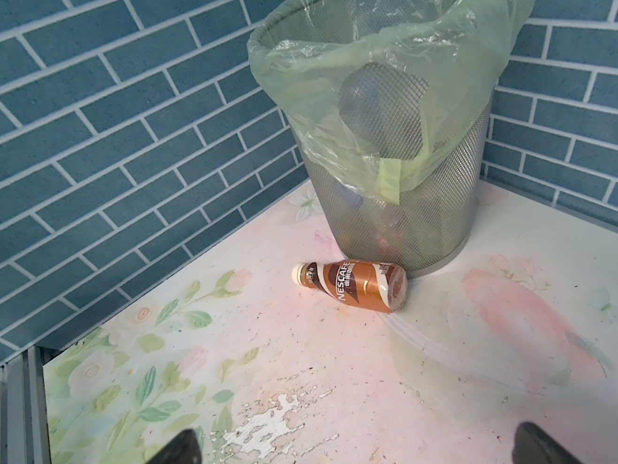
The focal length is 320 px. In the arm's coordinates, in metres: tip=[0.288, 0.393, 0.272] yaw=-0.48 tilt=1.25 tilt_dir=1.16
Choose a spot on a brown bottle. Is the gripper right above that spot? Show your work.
Brown bottle: pixel (368, 285)
Where the gripper would land: below the picture
Error right in the picture ~ -0.015 m
Error up in the picture ~ 0.221 m
Picture right, in the arm's axes = (cos(yaw), sin(yaw)) = (cos(-0.48), sin(-0.48)) = (0.887, -0.462)
Picture up, in the arm's axes = (-sin(yaw), cos(yaw)) = (0.462, 0.887)
Move = error right * picture right + error up * picture up = -0.015 * (0.887, -0.462) + 0.221 * (0.462, 0.887) = (0.089, 0.203) m
Target = tip + move = (0.288, 0.393) + (0.089, 0.203) = (0.377, 0.596) m
Distance to move = sqrt(0.089**2 + 0.203**2) = 0.222 m
Lined up (within 0.02 m)? 0.222 >= 0.02, so no
